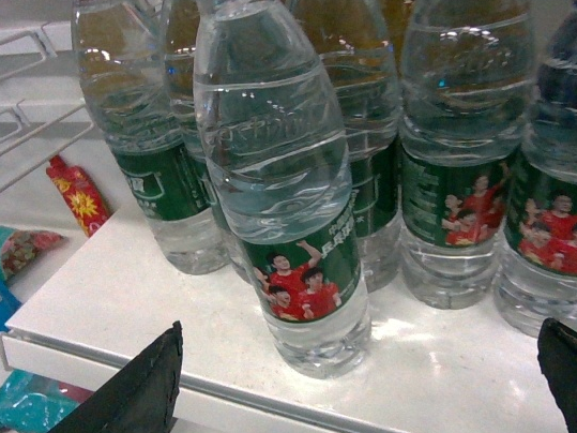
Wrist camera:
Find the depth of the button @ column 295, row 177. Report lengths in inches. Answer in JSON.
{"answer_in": null}
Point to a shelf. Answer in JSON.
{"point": [479, 387]}
